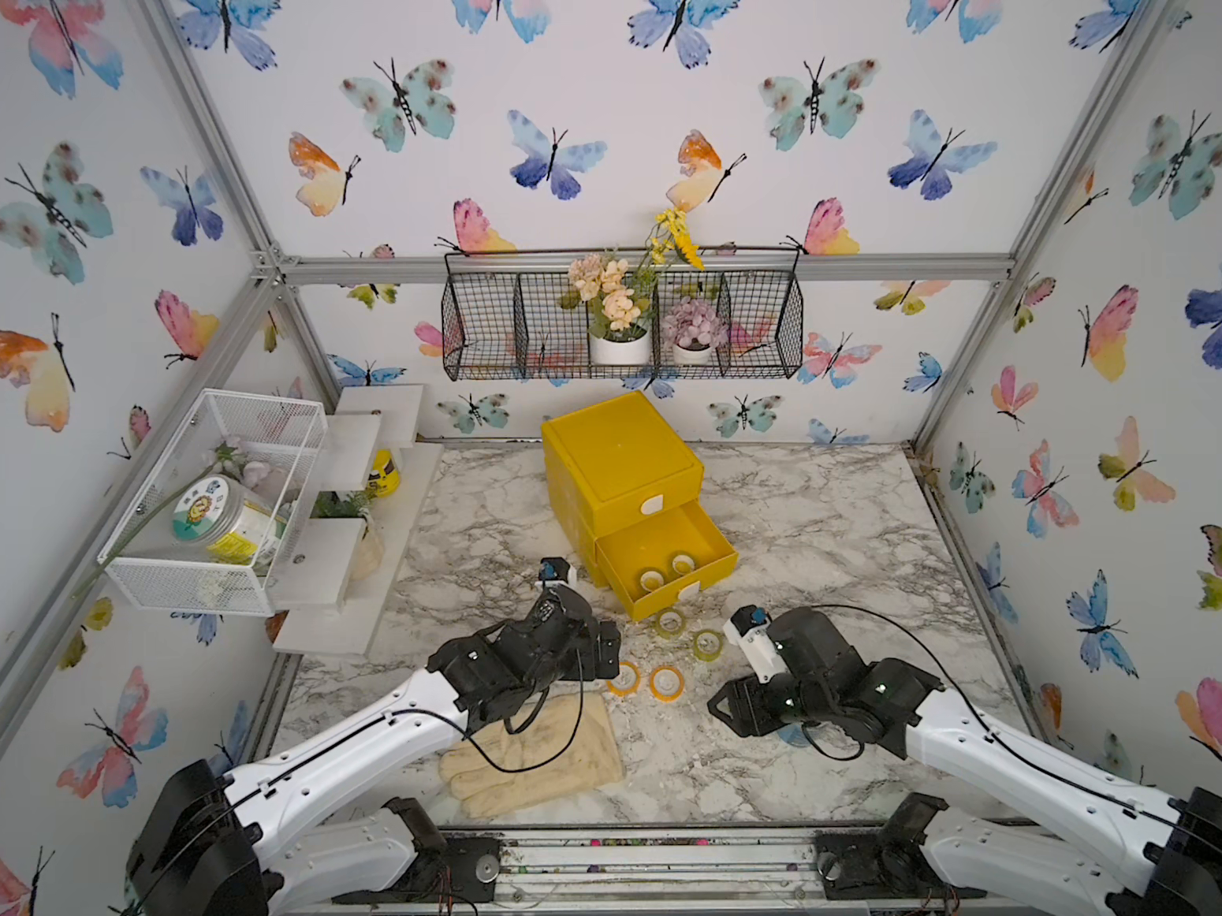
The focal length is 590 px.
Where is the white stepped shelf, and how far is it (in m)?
(339, 582), 0.840 m
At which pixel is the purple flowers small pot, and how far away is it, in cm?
(692, 326), 88.7 cm
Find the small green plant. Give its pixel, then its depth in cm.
(326, 505), 97.5 cm
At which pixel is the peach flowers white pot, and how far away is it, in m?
(613, 293), 0.819 m
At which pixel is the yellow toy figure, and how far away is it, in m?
(387, 478), 1.095 m
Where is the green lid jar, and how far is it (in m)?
(213, 506), 0.643 m
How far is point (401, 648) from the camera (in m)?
0.956
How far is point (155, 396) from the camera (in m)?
0.752
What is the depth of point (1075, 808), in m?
0.451
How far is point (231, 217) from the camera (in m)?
0.864
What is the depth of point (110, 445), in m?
0.703
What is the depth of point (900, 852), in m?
0.656
